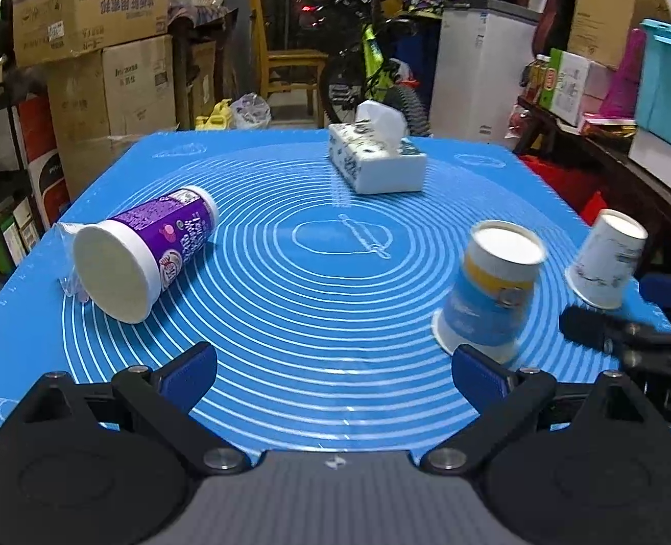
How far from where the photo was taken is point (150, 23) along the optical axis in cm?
86.4

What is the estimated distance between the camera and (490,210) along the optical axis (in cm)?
43.0

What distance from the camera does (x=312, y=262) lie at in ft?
1.08

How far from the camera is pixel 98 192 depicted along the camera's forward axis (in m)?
0.42

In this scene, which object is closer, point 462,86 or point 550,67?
point 550,67

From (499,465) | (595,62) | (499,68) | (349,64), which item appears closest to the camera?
(499,465)

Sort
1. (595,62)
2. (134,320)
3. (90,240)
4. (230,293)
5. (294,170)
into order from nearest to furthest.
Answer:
1. (90,240)
2. (134,320)
3. (230,293)
4. (294,170)
5. (595,62)

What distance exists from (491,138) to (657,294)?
146.0 cm

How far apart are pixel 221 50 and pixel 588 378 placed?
1.93 meters

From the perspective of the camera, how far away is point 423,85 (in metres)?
1.98

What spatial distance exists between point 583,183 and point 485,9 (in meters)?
0.78

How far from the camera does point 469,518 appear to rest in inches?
1.76

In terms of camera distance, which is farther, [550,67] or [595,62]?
[550,67]

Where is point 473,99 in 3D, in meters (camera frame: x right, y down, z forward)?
(0.561, -0.696, 1.364)

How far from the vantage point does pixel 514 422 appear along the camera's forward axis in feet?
0.23

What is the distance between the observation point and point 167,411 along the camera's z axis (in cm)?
7.3

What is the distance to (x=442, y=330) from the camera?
10.11 inches

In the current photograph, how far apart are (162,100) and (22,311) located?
3.430 ft

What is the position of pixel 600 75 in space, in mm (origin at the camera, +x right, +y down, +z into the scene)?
(725, -527, 746)

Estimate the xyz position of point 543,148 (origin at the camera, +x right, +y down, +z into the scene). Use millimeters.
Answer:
(760, -443, 1189)

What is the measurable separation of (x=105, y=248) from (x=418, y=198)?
0.34 m

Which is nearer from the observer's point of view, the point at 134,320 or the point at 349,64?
the point at 134,320

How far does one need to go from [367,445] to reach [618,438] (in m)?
0.16
